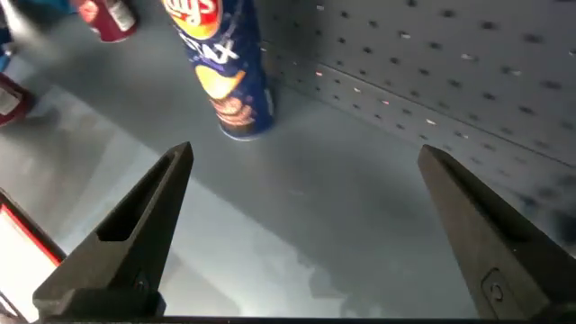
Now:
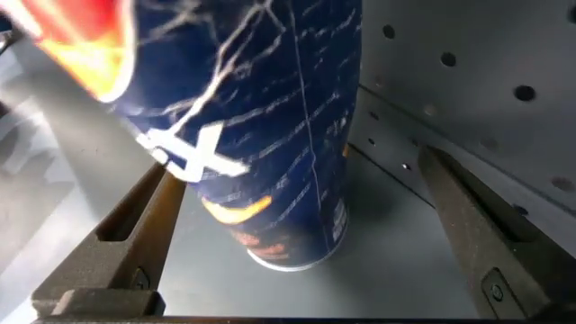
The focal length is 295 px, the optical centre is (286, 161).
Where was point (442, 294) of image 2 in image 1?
[325, 131]
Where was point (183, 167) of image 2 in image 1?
[219, 58]
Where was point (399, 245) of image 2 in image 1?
[305, 116]
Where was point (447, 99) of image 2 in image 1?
[303, 38]
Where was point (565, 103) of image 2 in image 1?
[329, 31]
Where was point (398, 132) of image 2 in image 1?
[293, 60]
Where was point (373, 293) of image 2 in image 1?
[295, 137]
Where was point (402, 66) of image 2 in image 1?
[285, 27]
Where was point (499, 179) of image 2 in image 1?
[329, 68]
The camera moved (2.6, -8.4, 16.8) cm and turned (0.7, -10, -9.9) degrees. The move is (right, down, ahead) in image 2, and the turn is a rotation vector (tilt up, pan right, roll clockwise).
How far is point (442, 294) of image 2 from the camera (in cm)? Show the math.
Same point in image 1: (325, 131)
Lens distortion: small
Without the rotation = (325, 131) rotated by (-0.7, 10, 9.9) degrees = (383, 145)
Disparity in y = 145 − 294 = -149 px
Pixels from centre = 145 − 161 = -16 px
Depth = (focal length × move down − pixels from centre × move ahead) ÷ disparity = (295 × (-8.4) − (-16) × 16.8) ÷ (-149) = (-2478 − (-268.8)) ÷ (-149) = -2209.2 ÷ (-149) = 14.8 cm
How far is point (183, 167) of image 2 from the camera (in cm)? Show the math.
Same point in image 1: (219, 58)
Lens distortion: small
Without the rotation = (219, 58) rotated by (-0.7, 10, 9.9) degrees = (289, 59)
Disparity in y = 59 − 167 = -108 px
Pixels from centre = 59 − 161 = -102 px
Depth = (focal length × move down − pixels from centre × move ahead) ÷ disparity = (295 × (-8.4) − (-102) × 16.8) ÷ (-108) = (-2478 − (-1713.6)) ÷ (-108) = -764.4 ÷ (-108) = 7.1 cm
